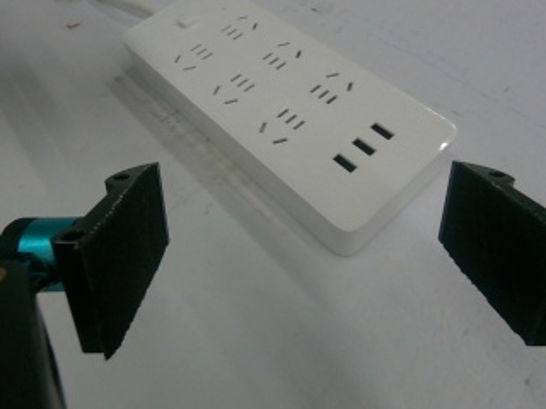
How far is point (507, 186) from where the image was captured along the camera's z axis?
8.7 centimetres

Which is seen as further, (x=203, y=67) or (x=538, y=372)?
(x=203, y=67)

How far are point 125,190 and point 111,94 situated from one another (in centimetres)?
21.4

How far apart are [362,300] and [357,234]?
0.111 feet

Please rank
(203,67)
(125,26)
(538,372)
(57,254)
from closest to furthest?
1. (57,254)
2. (538,372)
3. (203,67)
4. (125,26)

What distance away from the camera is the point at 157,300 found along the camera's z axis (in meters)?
0.189

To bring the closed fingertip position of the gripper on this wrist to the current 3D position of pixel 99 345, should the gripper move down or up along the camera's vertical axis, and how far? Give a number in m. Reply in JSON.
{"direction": "down", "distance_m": 0.022}

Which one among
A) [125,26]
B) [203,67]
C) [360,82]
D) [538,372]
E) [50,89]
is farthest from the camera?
[125,26]

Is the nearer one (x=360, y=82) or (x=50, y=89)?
(x=360, y=82)

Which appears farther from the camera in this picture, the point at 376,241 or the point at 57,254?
the point at 376,241

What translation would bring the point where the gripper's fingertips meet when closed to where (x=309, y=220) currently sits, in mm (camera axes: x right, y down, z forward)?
(9, 2, 75)

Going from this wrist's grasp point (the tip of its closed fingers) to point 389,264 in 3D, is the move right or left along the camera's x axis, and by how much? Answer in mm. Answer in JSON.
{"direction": "right", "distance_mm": 49}

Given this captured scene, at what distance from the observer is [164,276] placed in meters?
0.195

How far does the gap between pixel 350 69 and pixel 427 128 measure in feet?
0.194

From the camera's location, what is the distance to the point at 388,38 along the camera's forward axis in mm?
270

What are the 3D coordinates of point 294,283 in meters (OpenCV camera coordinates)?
(0.011, 0.040, 0.186)

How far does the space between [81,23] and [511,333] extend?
382mm

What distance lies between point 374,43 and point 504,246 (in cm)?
22.5

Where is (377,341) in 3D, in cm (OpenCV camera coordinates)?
(4.8, 6.3, 16.9)

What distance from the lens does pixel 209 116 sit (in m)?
0.210

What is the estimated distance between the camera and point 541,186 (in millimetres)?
199

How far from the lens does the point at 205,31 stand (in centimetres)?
24.8

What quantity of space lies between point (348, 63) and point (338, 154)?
6.7 cm

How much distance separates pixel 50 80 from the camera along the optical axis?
11.26 inches

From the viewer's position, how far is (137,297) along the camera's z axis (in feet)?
0.300

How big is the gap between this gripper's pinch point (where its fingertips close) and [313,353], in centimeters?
8.5

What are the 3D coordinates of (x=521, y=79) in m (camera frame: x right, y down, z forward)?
(0.161, -0.081, 0.238)
